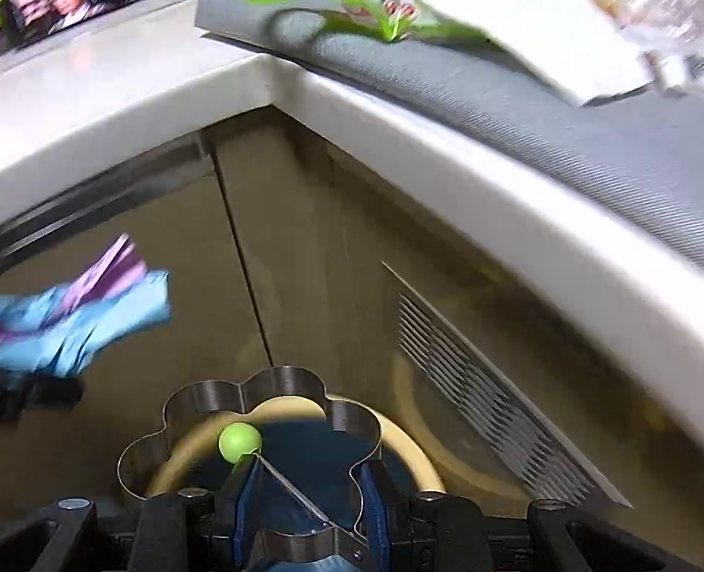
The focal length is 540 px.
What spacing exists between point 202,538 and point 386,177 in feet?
0.746

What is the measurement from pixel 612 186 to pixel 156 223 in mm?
318

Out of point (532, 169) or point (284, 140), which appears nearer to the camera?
point (532, 169)

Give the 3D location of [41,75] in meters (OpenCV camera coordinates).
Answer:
(-0.289, -0.209, 0.432)

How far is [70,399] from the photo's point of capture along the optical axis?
21.9 centimetres

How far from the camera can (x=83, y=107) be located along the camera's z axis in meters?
0.334

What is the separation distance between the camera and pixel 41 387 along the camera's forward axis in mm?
202

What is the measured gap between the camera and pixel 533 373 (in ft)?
0.919

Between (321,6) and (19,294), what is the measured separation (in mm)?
289

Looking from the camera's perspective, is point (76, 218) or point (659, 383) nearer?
point (659, 383)

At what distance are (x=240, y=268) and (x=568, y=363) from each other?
297mm

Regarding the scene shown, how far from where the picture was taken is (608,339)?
0.627ft

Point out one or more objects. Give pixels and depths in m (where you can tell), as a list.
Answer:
- flower-shaped metal ring (246, 431)
- bin (413, 453): 0.462 m

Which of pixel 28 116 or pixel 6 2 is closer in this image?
pixel 28 116

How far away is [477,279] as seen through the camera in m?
0.292

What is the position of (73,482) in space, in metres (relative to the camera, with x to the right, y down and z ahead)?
(-0.280, 0.193, 0.470)

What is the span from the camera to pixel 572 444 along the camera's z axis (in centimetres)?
27.1

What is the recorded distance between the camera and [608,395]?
0.229m
